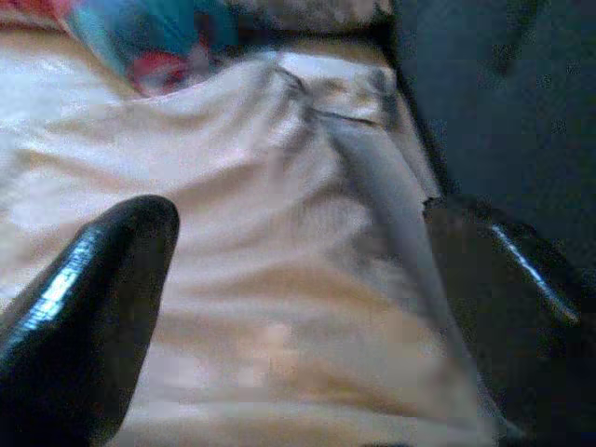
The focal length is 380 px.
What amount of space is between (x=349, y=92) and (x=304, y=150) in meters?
0.269

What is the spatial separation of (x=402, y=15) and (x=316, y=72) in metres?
0.185

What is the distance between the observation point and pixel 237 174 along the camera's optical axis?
35.4 centimetres

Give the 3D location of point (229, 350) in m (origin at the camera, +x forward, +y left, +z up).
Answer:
(0.235, 0.043, -0.082)

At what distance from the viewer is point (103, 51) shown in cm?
62.9

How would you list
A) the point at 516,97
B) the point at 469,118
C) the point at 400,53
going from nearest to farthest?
the point at 516,97 → the point at 469,118 → the point at 400,53

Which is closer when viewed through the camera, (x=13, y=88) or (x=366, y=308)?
(x=366, y=308)

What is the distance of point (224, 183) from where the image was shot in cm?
34.9

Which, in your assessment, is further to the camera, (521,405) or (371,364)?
(371,364)

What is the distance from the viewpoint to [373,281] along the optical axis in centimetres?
26.5

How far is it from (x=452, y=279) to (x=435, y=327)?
0.172 m

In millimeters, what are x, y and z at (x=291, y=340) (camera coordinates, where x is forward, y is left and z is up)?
(234, 4, -75)

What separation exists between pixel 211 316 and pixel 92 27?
602 mm

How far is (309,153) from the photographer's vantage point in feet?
1.230

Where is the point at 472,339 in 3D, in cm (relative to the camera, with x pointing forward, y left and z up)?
(8.2, -3.9, -2.6)

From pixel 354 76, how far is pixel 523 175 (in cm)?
38.1

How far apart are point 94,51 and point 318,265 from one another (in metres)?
0.668

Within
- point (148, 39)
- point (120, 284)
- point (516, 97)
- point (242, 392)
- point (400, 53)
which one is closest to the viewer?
point (120, 284)

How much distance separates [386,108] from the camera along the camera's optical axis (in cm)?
60.9

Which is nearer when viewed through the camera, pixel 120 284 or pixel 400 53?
pixel 120 284

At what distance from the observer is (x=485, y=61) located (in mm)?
383

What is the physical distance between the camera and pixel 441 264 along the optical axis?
0.096m

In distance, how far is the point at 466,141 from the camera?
427 mm
